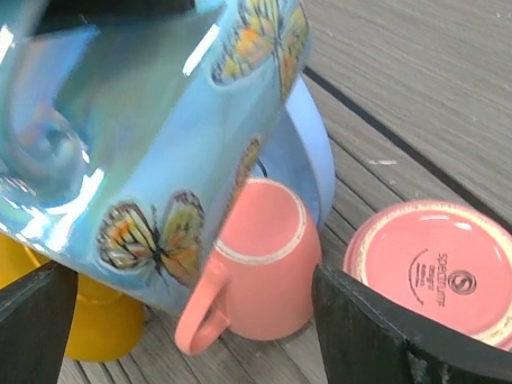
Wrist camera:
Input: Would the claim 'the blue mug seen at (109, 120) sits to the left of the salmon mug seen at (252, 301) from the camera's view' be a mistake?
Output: no
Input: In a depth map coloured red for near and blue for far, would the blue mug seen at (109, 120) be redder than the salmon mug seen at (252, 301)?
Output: yes
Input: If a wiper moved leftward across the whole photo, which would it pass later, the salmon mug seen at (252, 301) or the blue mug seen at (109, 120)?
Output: the blue mug
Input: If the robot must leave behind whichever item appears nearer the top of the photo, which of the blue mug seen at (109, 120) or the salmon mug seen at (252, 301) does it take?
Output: the salmon mug
